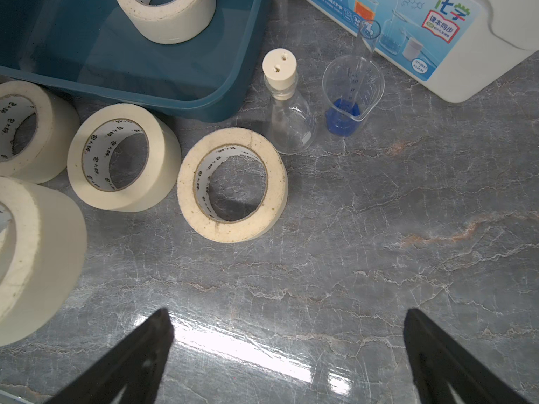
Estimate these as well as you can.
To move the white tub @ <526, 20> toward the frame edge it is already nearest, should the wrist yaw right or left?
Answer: left
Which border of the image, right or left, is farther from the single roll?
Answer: right
